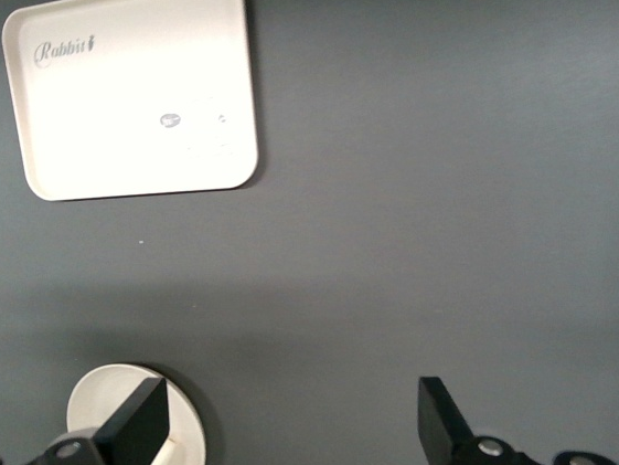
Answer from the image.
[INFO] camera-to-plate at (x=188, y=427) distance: 52.4 centimetres
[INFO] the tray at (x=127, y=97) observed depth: 49.1 centimetres
